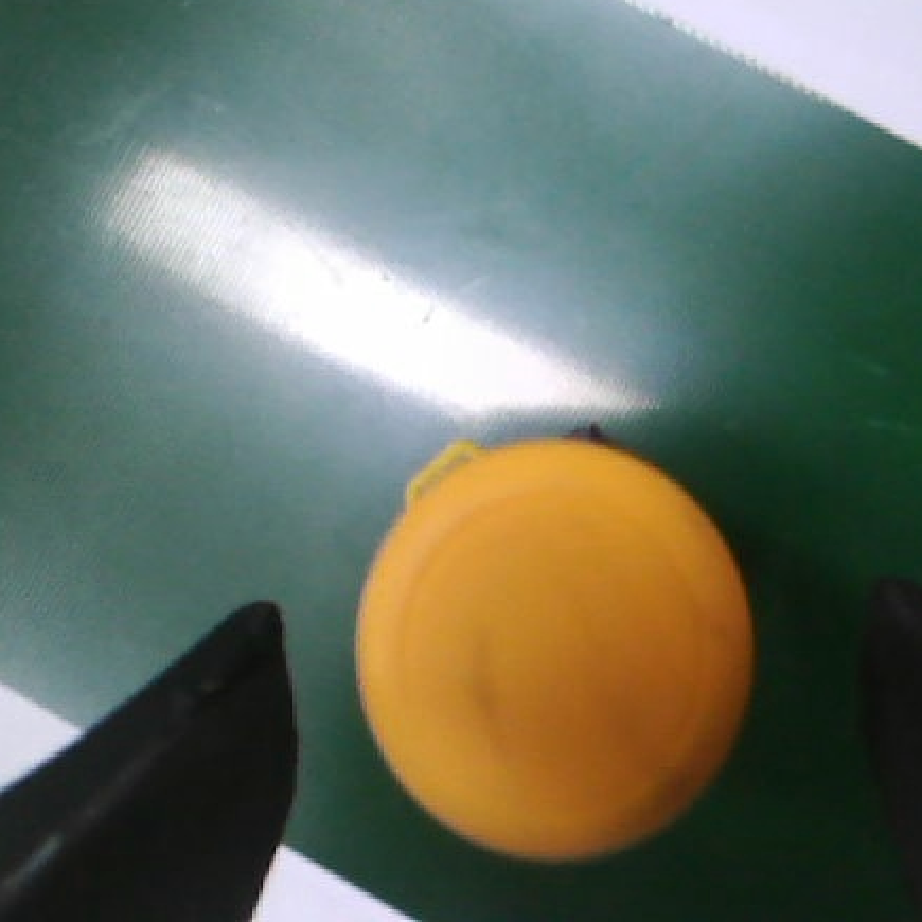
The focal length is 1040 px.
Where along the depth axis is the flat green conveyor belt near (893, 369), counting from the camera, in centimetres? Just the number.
17.3
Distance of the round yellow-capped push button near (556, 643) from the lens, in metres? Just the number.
0.109
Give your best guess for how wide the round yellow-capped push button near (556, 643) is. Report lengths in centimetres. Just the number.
4.3
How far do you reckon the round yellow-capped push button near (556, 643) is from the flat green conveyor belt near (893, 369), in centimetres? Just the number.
9.0
